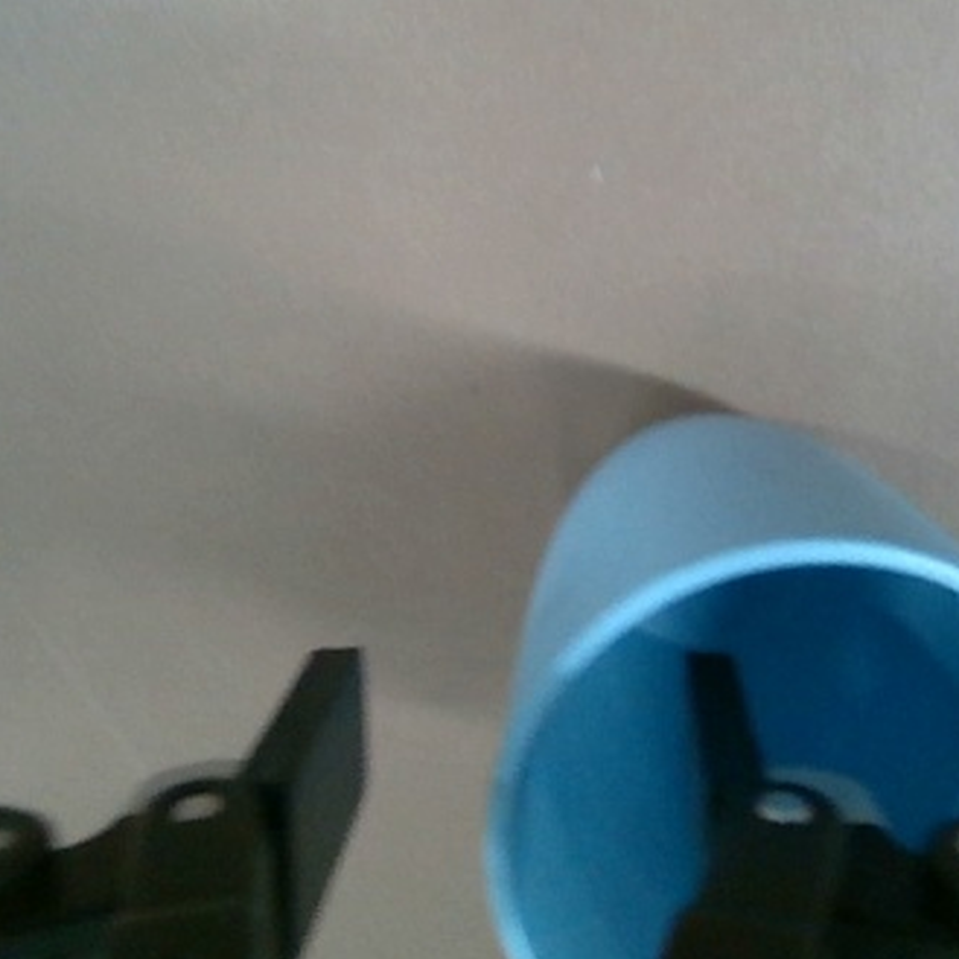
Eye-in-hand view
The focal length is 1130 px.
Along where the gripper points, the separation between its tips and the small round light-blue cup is 1.9 cm.
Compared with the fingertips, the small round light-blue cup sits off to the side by 6.1 cm right.
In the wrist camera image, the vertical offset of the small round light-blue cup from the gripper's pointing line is 0.5 cm up.
